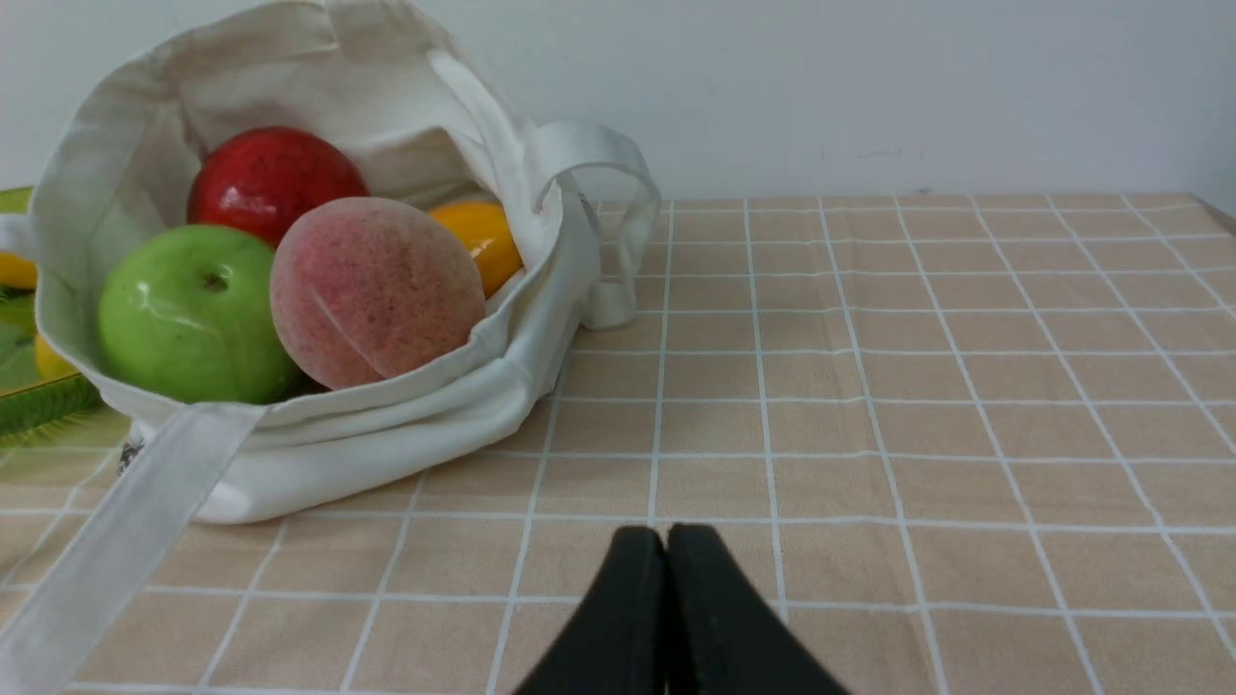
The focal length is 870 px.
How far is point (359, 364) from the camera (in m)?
0.324
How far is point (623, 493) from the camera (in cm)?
36.9
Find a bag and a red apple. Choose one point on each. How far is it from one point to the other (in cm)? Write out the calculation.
Bag: at (345, 69), depth ≈ 41.9 cm
Red apple: at (276, 172), depth ≈ 39.5 cm
Difference across the image ≈ 5.9 cm
Depth difference = 41.9 - 39.5 = 2.4 cm
Straight-line distance = sqrt(difference across the image^2 + depth difference^2) = sqrt(5.9^2 + 2.4^2) = 6.4 cm
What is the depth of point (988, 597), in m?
0.318
